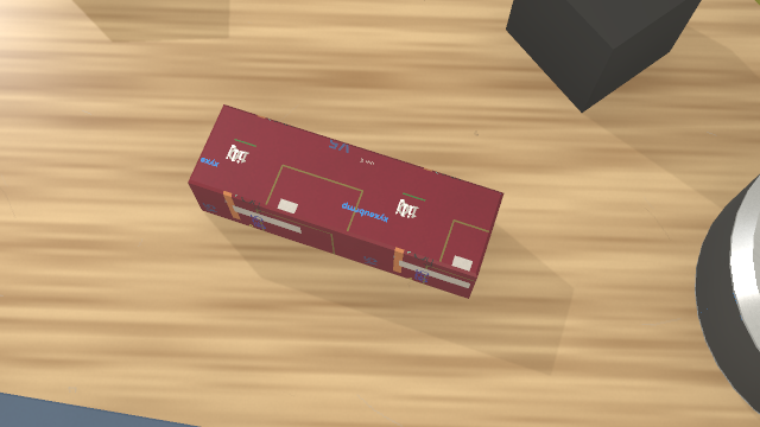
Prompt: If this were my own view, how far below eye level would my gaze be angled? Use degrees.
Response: 69 deg

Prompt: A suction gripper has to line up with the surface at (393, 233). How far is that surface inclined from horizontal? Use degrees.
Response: 0 deg

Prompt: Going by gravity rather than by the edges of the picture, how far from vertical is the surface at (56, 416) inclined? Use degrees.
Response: 90 deg

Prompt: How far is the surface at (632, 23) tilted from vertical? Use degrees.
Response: 90 deg

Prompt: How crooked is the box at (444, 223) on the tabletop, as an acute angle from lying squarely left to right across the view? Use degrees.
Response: 19 deg

